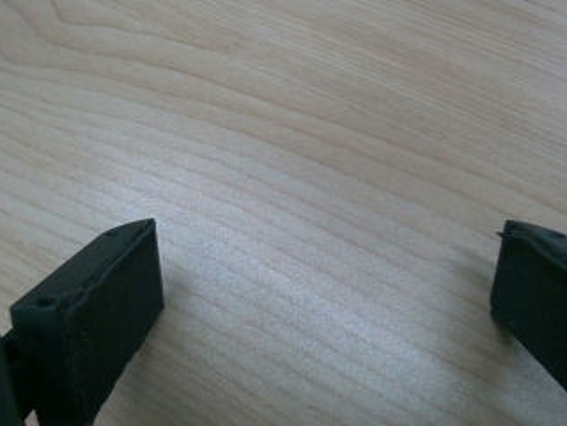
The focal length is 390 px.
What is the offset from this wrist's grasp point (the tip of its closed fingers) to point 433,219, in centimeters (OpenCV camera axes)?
(3.3, -0.5, 0.2)

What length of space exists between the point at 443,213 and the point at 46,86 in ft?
0.472

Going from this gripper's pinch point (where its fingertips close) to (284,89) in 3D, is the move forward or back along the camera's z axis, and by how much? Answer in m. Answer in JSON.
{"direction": "forward", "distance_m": 0.024}

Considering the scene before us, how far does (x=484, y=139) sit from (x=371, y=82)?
0.141 feet

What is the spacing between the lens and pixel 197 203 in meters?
0.119

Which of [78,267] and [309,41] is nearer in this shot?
[78,267]

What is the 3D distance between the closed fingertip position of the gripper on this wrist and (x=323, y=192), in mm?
15

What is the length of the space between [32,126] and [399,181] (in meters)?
0.125

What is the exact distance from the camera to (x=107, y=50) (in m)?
0.146

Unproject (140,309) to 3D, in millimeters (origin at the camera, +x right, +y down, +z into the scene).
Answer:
(-30, 20, 81)

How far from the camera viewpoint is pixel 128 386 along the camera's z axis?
0.099 meters

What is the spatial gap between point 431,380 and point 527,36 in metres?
0.130

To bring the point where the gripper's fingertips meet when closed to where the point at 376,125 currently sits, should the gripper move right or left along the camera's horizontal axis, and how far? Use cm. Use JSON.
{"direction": "right", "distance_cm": 1.9}

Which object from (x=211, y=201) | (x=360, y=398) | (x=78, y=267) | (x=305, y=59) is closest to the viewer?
(x=78, y=267)

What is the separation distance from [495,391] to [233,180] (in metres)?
0.093

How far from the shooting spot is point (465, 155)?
0.402 ft

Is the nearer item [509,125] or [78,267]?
[78,267]

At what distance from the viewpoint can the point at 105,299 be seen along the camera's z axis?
6.8 cm

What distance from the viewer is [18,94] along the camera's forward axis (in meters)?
0.139

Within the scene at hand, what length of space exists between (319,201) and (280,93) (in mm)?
44

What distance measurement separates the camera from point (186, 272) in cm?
11.1

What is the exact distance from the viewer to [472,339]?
0.100 m

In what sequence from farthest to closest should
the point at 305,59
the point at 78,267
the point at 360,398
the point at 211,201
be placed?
the point at 305,59
the point at 211,201
the point at 360,398
the point at 78,267

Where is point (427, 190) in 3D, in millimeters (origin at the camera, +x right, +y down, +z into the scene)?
(45, -7, 118)

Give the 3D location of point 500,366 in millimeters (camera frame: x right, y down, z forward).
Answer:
(56, 40, 97)

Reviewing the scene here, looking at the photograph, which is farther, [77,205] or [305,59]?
[305,59]

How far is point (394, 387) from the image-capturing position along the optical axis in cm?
9.6
